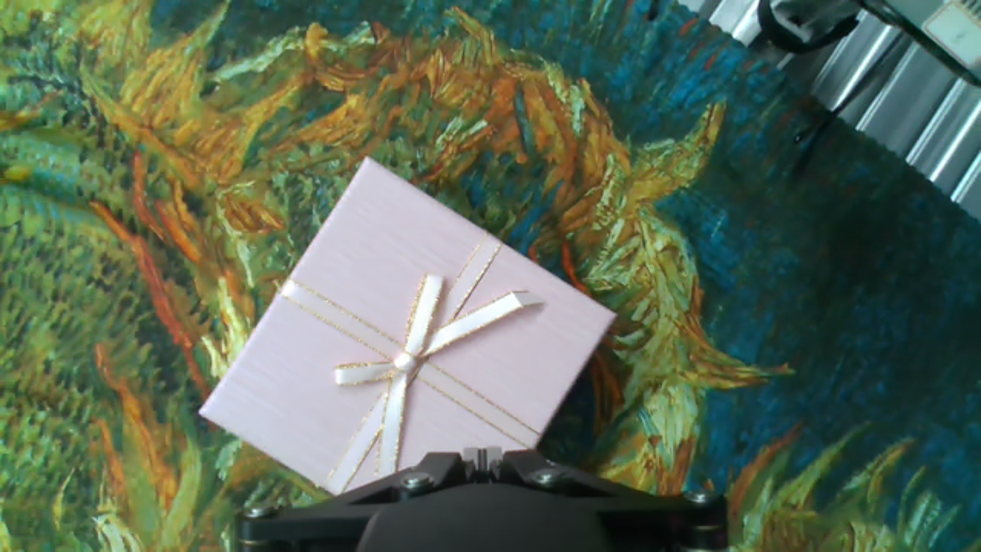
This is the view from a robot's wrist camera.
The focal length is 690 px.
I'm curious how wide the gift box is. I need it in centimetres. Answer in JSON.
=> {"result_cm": 15.0}
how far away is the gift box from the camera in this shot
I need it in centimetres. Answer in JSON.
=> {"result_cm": 34.1}
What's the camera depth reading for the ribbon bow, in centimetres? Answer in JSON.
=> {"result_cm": 34.1}
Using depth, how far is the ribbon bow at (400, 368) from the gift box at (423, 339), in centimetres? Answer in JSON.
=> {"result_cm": 1.8}
